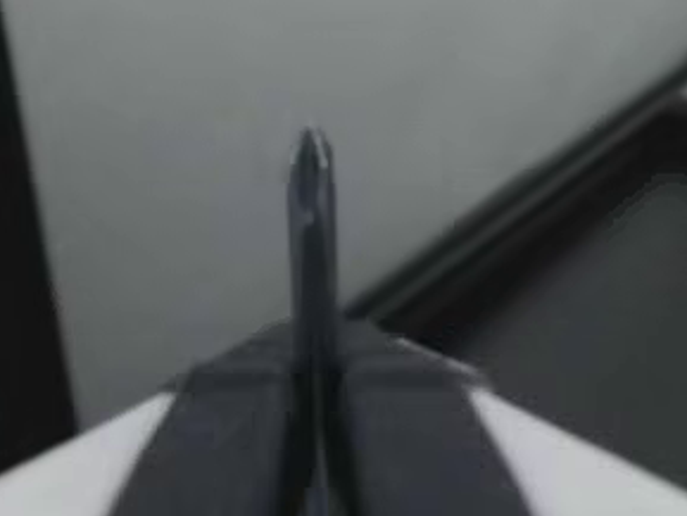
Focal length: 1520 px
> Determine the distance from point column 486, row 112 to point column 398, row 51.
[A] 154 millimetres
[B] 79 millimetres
B
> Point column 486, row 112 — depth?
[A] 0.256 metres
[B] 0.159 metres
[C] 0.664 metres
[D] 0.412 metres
C
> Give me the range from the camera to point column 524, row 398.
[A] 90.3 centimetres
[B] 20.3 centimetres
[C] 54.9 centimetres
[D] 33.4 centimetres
C
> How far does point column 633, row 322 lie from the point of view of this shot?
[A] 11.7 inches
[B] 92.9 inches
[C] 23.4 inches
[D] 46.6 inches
C
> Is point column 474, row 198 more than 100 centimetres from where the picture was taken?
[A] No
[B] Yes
A
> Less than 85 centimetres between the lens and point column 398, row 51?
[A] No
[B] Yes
B
